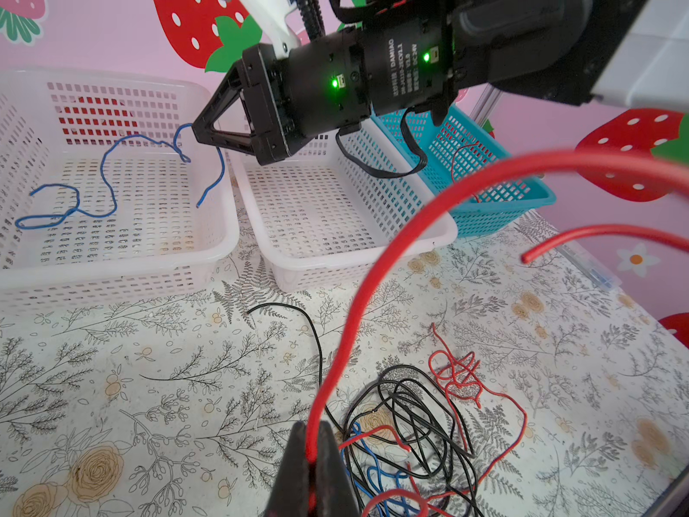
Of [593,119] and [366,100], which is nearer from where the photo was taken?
[366,100]

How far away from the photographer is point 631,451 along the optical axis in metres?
0.40

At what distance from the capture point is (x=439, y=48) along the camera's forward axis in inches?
7.44

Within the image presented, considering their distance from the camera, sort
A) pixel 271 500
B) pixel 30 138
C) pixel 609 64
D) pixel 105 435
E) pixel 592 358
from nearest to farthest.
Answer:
pixel 271 500, pixel 609 64, pixel 105 435, pixel 30 138, pixel 592 358

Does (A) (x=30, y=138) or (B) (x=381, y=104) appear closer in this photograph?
(B) (x=381, y=104)

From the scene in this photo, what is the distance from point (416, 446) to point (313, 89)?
33.5 centimetres

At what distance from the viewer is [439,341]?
16.18 inches

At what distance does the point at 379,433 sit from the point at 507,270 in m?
0.38

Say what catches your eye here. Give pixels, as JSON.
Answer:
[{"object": "red cable", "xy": [356, 316]}]

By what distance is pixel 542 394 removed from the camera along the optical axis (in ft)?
1.34

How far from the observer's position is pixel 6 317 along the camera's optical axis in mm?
260

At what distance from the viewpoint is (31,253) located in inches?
11.74

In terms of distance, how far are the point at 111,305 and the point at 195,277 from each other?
10.9cm

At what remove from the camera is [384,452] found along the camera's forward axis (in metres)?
0.30

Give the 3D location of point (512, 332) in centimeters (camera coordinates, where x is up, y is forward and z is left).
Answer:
(-10.5, 46.3, -25.0)

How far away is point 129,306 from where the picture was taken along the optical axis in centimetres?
30.6

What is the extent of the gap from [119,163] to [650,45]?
22.40 inches

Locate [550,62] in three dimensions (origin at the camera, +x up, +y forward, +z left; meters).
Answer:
(0.091, 0.162, -0.102)
